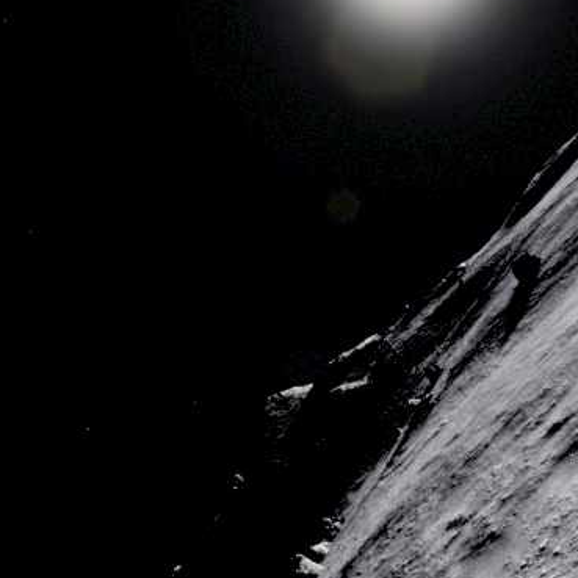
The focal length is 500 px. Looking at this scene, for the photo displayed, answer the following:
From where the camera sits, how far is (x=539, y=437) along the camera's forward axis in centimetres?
725

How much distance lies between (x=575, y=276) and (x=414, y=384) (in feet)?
81.6

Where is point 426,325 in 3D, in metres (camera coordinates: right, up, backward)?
(15.29, -3.90, -53.61)

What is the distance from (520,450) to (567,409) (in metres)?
1.08

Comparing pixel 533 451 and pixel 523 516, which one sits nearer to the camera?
pixel 523 516

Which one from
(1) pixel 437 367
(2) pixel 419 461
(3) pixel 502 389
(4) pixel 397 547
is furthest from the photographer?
(1) pixel 437 367

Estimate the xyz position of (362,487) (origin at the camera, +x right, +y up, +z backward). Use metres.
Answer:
(5.06, -13.10, -33.13)

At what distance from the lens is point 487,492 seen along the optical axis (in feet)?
25.0

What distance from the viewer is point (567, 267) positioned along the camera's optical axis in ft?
64.6

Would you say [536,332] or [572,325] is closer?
[572,325]

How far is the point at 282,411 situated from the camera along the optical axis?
75.6 meters

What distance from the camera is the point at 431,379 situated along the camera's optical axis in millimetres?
33820

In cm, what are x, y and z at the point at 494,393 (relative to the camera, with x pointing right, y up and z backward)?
(590, -298, -1388)

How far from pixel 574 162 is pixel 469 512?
2251 inches

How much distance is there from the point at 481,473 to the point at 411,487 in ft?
21.1

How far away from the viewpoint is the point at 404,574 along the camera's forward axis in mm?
8560

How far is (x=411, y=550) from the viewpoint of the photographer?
9319 millimetres

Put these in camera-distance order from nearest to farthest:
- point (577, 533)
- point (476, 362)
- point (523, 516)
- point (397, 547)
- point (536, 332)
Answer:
point (577, 533)
point (523, 516)
point (397, 547)
point (536, 332)
point (476, 362)

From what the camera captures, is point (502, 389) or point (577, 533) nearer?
point (577, 533)

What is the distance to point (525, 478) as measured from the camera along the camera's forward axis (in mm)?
6564

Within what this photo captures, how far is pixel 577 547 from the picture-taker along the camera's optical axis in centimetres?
420

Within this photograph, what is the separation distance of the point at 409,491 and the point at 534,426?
7.55 meters

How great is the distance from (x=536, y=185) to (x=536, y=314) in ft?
166
